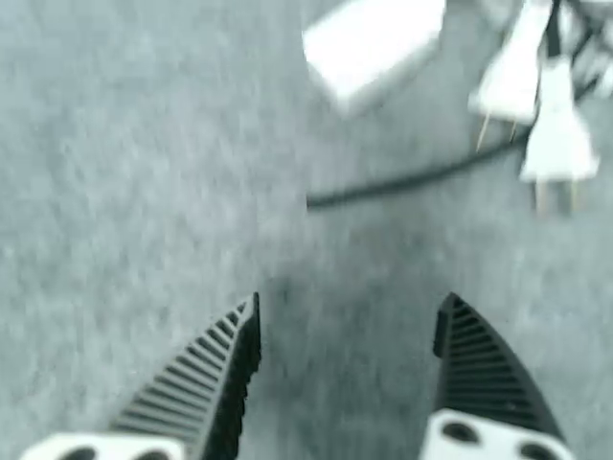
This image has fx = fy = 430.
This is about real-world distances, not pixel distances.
1. I want to know how far the point at (404, 195) is from the point at (370, 195).
1.2 cm
2. Please report the distance between the lens and the point at (404, 195).
15.1 cm
3. i need the depth for the point at (470, 144)
15.4 cm
4. Judge whether the point at (321, 324) lies more than 10 cm away from the camera. Reply YES or NO.
YES
